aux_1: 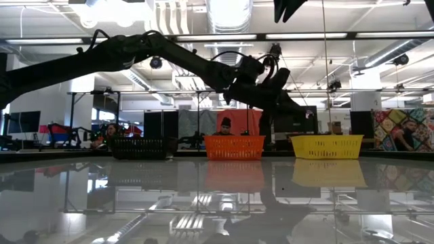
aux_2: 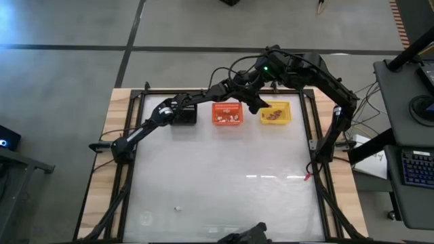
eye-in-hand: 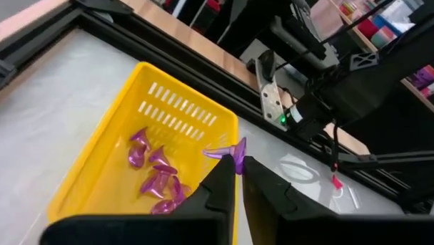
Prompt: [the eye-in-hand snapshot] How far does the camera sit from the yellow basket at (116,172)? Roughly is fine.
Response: 19 centimetres.

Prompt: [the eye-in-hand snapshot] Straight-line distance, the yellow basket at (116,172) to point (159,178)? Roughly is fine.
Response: 4 centimetres.

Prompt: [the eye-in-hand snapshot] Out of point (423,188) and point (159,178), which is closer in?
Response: Point (159,178).

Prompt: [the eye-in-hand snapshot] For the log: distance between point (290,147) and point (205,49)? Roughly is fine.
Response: 24 centimetres.

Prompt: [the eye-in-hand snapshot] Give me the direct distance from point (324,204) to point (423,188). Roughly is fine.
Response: 33 centimetres.

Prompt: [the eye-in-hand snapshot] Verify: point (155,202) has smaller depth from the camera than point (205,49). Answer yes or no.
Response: Yes.

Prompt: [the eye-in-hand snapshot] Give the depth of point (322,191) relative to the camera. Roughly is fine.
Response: 37 centimetres.

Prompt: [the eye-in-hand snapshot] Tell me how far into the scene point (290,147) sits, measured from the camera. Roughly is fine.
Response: 40 centimetres.

